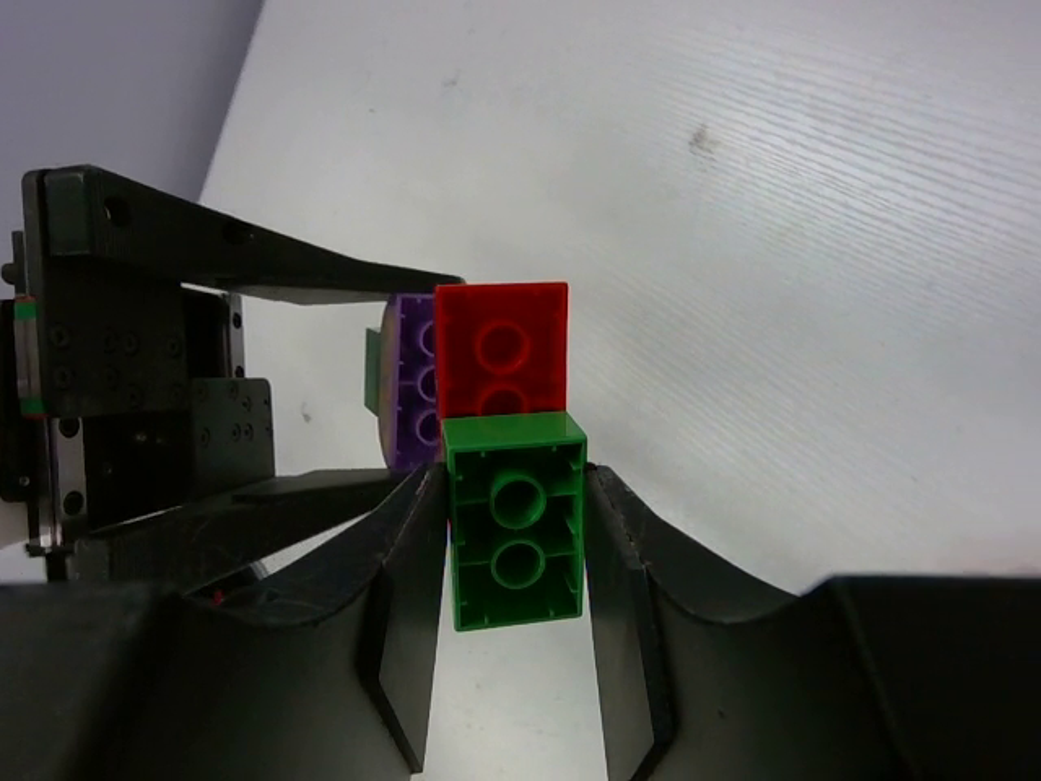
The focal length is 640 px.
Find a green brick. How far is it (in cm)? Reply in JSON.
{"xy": [514, 464], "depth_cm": 14.4}
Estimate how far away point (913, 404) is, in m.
0.26
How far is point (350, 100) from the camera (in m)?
0.50
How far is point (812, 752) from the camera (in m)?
0.04
